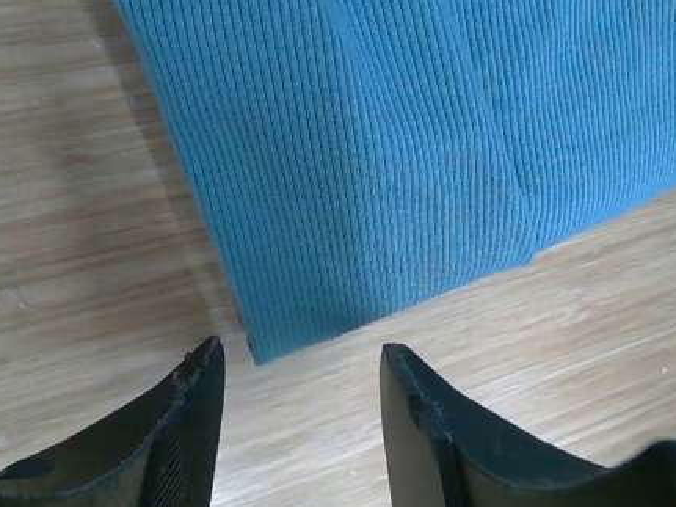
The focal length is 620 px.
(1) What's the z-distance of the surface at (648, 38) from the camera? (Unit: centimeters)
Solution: Approx. 14.4 cm.
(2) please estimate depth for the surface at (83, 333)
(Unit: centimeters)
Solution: Approx. 13.4 cm.
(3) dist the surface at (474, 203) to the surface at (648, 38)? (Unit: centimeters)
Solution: Approx. 5.7 cm.
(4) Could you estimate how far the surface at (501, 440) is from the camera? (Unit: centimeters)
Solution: Approx. 8.5 cm.
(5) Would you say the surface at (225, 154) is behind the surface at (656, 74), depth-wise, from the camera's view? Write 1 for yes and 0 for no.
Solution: 0
